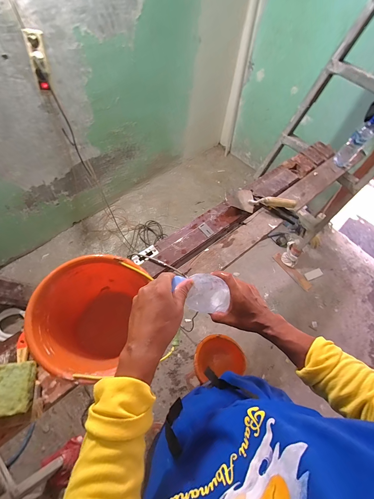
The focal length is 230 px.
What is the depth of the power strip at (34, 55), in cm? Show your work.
Edges: (30, 28), (47, 90)
Real size ≈ 23.2 cm
Size in the image = √((47 - 30)² + (90 - 28)²) = 64 px
Distance from the camera = focal length × real size / size in the image = 230 × 23.2 / 64 = 83.4 cm
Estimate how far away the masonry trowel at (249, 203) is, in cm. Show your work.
Edges: (228, 195), (293, 209)
Real size ≈ 26.5 cm
Size in the image = √((293 - 228)² + (209 - 195)²) = 66 px
Distance from the camera = focal length × real size / size in the image = 230 × 26.5 / 66 = 92.3 cm
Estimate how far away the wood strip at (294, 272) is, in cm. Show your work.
Edges: (274, 255), (310, 288)
Real size ≈ 34.2 cm
Size in the image = √((310 - 274)² + (288 - 255)²) = 49 px
Distance from the camera = focal length × real size / size in the image = 230 × 34.2 / 49 = 160.5 cm
